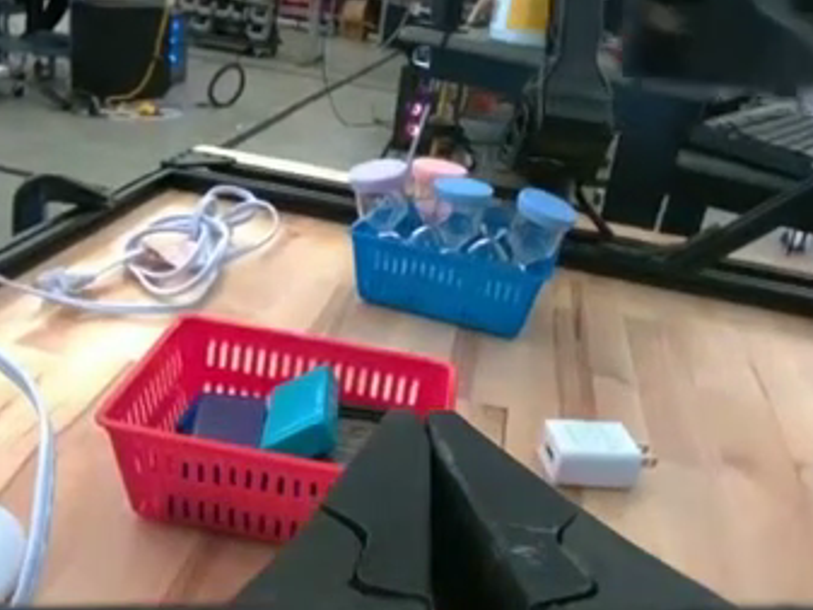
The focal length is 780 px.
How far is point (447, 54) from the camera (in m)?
1.11
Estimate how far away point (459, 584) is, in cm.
8.3
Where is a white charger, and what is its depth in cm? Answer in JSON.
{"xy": [589, 452], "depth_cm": 42.3}
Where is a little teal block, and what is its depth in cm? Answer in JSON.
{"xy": [300, 403], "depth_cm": 38.4}
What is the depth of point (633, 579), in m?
0.06
